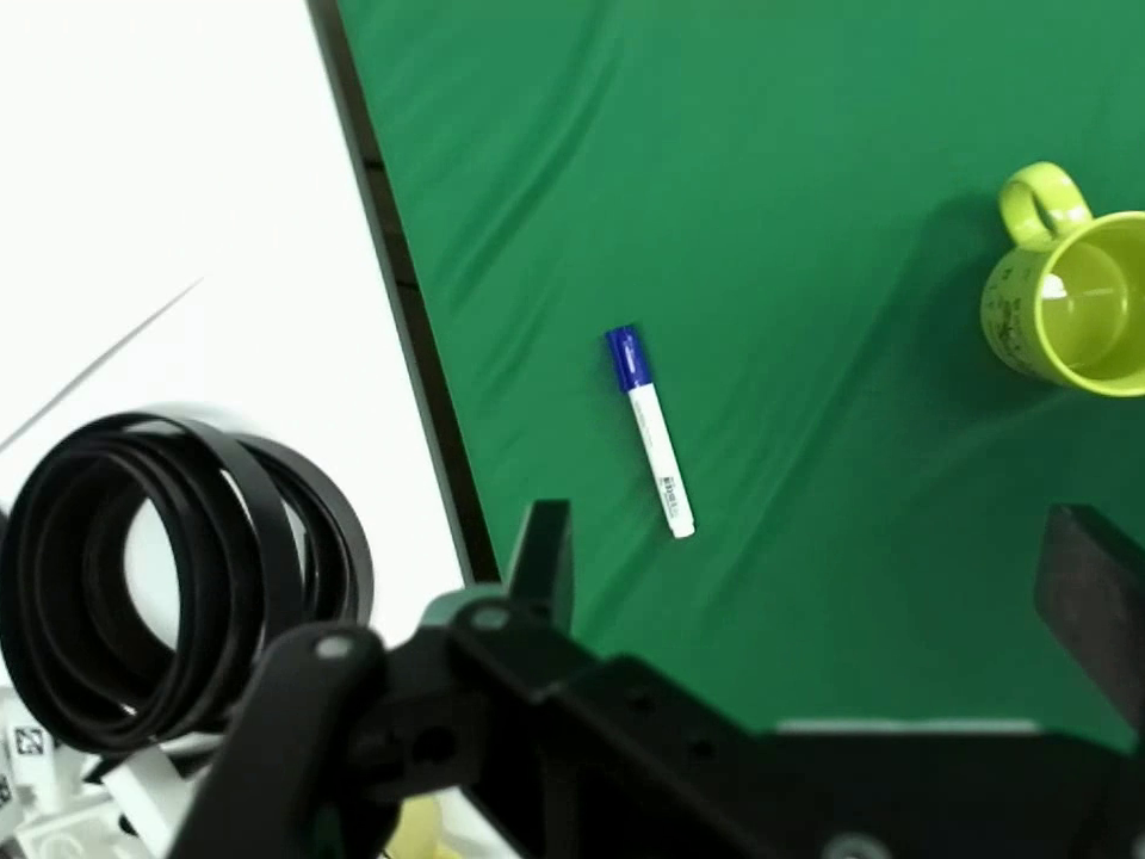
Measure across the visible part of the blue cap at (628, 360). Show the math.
Physical size ≈ 3.7 cm
Opposite edges: (618, 327), (637, 387)
Size in pixels = √((637 − 618)² + (387 − 327)²) = 63 px
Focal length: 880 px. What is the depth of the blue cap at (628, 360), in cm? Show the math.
Distance = focal length × physical size / size in pixels = 880 × 3.7 / 63 = 51.7 cm
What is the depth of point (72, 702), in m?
0.531
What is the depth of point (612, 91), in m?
0.505
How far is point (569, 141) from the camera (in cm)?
51.1
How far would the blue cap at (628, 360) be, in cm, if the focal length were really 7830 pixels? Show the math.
Distance = focal length × physical size / size in pixels = 7830 × 3.7 / 63 = 459.9 cm
